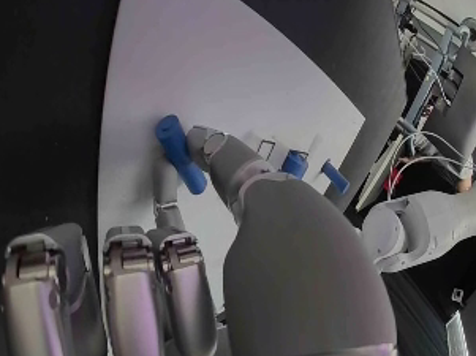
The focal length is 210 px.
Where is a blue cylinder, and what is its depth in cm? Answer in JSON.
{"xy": [170, 133], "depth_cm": 11.5}
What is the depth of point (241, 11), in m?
0.107
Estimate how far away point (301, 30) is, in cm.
14.0
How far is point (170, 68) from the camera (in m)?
0.103
